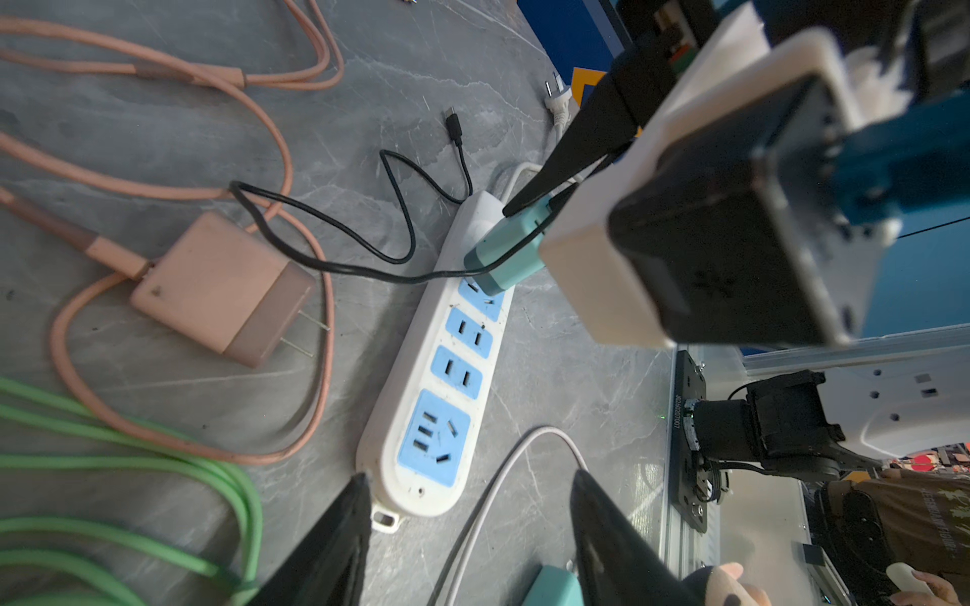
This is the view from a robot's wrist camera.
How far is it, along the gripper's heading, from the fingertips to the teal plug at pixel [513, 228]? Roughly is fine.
4 in
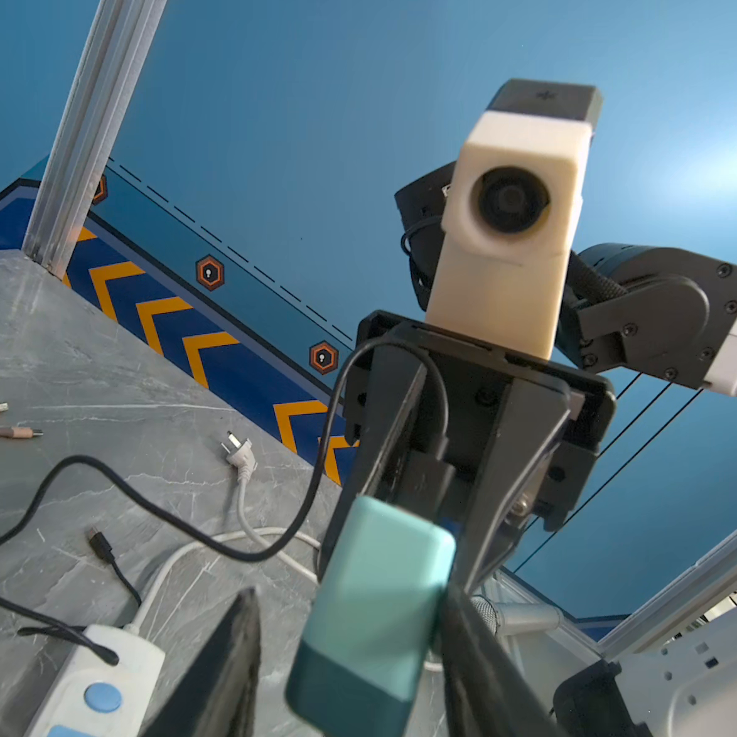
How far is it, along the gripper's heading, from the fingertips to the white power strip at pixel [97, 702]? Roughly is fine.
3 in
